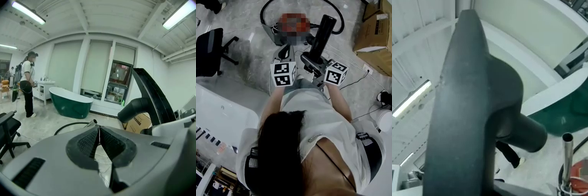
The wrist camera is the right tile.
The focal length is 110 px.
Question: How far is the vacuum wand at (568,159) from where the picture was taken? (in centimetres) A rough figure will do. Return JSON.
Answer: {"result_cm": 27}

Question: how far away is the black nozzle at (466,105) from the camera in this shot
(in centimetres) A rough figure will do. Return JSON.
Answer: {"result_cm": 6}

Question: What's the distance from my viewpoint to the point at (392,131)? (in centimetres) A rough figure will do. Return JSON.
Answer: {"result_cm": 223}

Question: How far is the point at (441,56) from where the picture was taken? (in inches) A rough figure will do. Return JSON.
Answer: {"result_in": 100}

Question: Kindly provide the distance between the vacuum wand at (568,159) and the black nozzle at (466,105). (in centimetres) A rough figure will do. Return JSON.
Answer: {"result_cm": 38}

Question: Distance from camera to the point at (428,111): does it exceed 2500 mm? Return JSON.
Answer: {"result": true}

